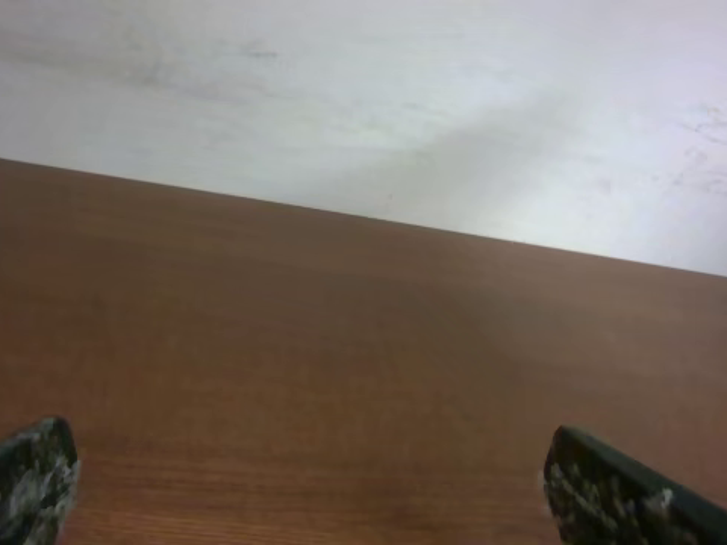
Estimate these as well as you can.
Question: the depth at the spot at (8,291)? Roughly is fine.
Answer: Roughly 36 centimeters

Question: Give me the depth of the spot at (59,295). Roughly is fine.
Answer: Roughly 37 centimeters

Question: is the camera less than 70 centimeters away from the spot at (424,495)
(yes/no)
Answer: Yes

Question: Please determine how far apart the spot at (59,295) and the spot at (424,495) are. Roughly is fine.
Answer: Roughly 31 centimeters

